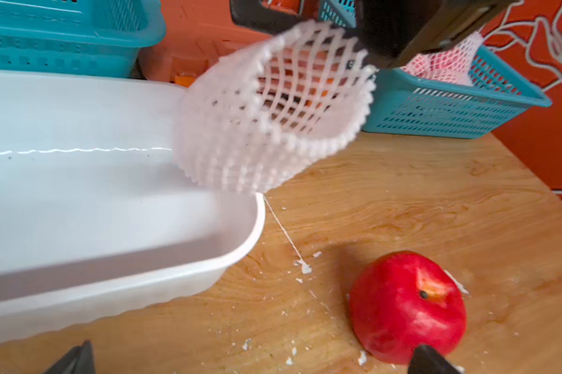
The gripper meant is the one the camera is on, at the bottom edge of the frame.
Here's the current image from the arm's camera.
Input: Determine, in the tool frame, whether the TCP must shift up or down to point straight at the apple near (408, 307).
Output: down
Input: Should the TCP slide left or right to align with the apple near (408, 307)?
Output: right
